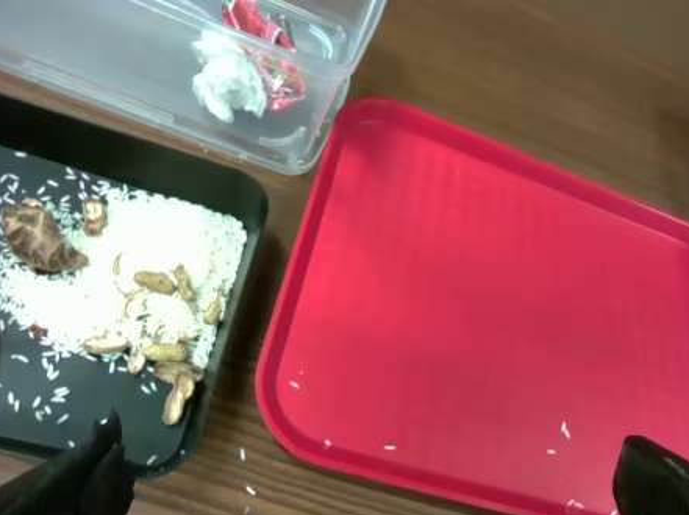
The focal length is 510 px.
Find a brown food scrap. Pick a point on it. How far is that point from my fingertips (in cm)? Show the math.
Where the fingertips would meet: pixel (367, 462), depth ≈ 9.5 cm
Brown food scrap: pixel (30, 228), depth ≈ 27.2 cm
Ahead = object depth - fingertip depth = 27.2 - 9.5 = 17.7 cm
Right of the fingertips ≈ -18.4 cm
Down from the fingertips ≈ -6.3 cm
Distance = √(ahead² + right² + down²) = √(17.7² + (-18.4)² + (-6.3)²) = 26.3 cm
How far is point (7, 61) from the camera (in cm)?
33.8
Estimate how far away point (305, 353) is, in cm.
32.3
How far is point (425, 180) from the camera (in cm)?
41.6
